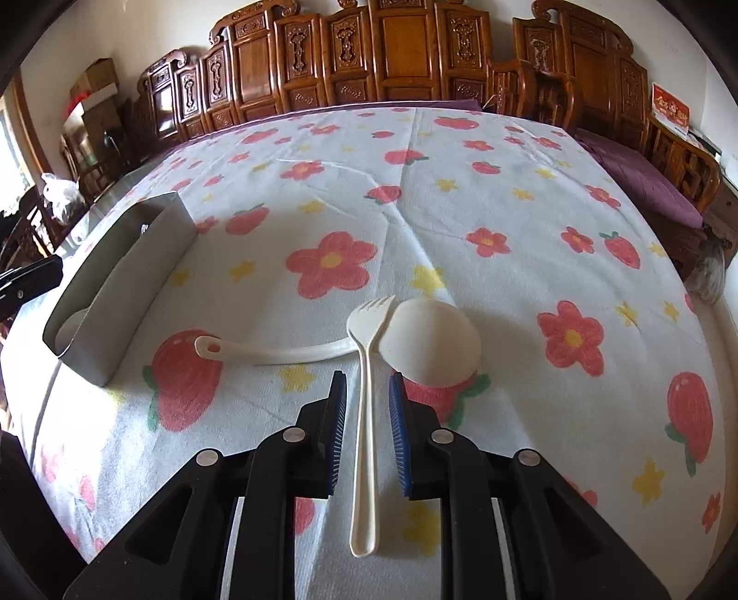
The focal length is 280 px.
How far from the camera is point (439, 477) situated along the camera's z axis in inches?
2.52

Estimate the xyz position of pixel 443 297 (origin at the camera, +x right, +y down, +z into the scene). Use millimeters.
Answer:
(48, -9, 178)

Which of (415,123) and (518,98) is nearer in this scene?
(415,123)

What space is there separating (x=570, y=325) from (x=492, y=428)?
0.090m

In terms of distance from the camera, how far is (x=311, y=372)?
0.516ft

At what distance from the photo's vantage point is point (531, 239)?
0.203 metres

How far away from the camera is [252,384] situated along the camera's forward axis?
15.6 cm

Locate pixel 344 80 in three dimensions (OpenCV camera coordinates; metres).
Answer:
(-0.097, -0.974, 0.901)

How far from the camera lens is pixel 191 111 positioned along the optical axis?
105.9 centimetres

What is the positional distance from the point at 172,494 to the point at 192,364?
142mm

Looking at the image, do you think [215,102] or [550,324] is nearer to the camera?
[550,324]

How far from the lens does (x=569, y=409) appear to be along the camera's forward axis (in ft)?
0.401

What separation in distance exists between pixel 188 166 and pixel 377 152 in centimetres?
42.3

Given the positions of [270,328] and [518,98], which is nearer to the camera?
[270,328]

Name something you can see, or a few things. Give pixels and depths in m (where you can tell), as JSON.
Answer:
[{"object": "white plastic fork", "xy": [364, 393]}, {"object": "tray", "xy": [134, 286], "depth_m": 0.188}, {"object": "white ladle spoon", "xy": [434, 341], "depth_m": 0.136}]

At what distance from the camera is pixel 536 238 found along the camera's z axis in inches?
7.98

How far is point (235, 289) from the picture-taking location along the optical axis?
0.205 metres

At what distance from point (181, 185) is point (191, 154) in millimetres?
234
